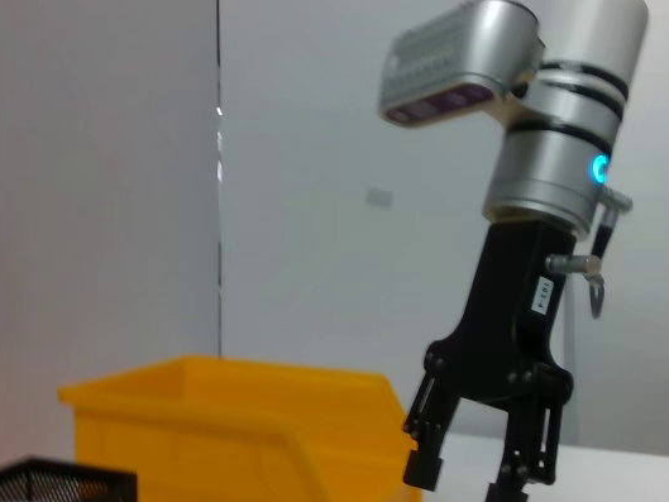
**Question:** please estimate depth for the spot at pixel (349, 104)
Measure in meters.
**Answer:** 0.891

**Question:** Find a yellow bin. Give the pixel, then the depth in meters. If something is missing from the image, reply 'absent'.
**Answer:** (239, 453), 0.465 m

